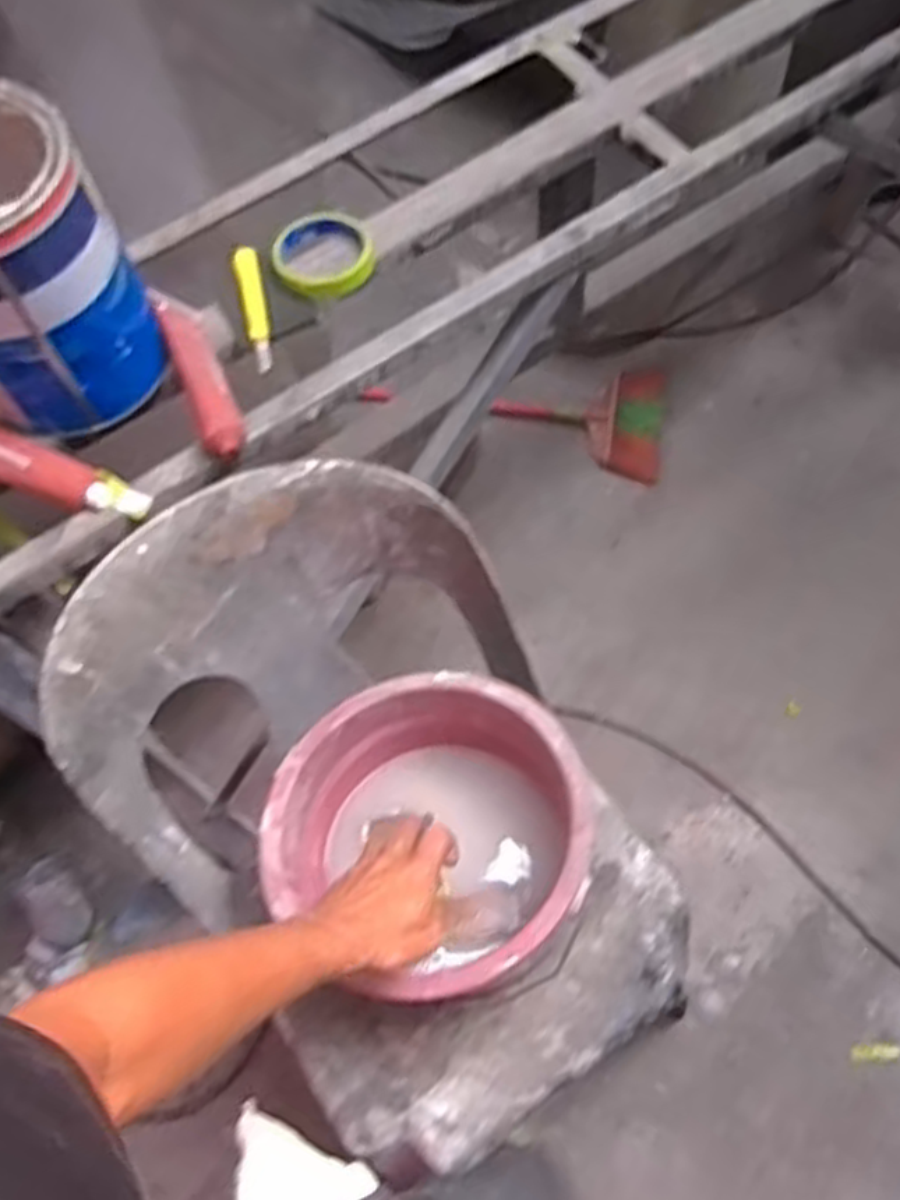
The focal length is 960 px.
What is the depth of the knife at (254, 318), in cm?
87.9
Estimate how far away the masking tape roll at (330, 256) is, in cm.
90.6
